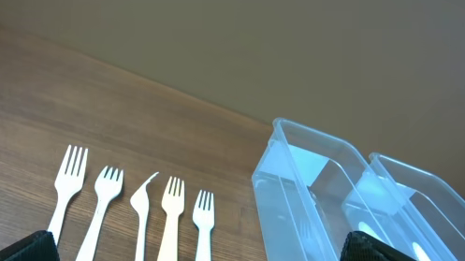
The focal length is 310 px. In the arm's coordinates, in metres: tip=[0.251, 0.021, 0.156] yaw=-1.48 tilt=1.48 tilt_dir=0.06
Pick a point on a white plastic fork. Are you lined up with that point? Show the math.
White plastic fork: pixel (69, 178)
Where the gripper would land if lowered vertically: below the picture
Gap right in the picture ≈ -0.088 m
Gap up in the picture ≈ 0.189 m
Picture right, in the arm's axes = (cos(yaw), sin(yaw)) = (cos(-1.48), sin(-1.48)) = (0.091, -0.996)
Picture up, in the arm's axes = (-sin(yaw), cos(yaw)) = (0.996, 0.091)
Move = gap right × picture right + gap up × picture up = -0.088 × (0.091, -0.996) + 0.189 × (0.996, 0.091) = (0.180, 0.105) m
New position = tip + move = (0.251, 0.021) + (0.180, 0.105) = (0.431, 0.126) m
Length of the move = √(0.180² + 0.105²) = 0.208 m
Lined up (within 0.02 m)? 0.208 ≥ 0.02, so no
